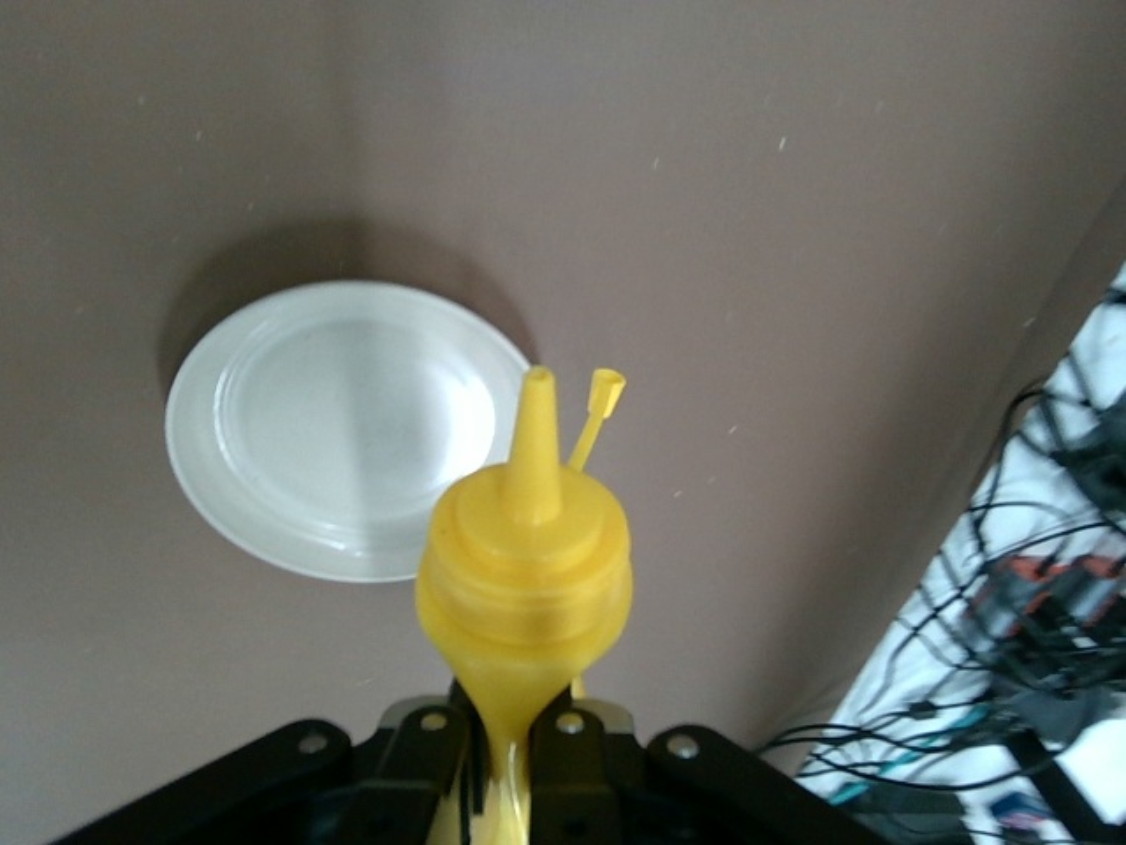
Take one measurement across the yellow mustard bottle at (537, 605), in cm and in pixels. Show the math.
Physical size ~ 4.1 cm
Edge pixels: (417, 605), (628, 605)
Apparent size = 628 - 417 = 211 px
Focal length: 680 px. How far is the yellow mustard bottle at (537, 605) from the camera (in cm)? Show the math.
Depth = focal length * physical size / apparent size = 680 * 4.1 / 211 = 13.2 cm
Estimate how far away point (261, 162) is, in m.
0.30
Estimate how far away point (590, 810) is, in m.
0.09
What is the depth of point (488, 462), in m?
0.40
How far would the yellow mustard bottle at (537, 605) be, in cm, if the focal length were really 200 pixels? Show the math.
Depth = focal length * physical size / apparent size = 200 * 4.1 / 211 = 3.9 cm
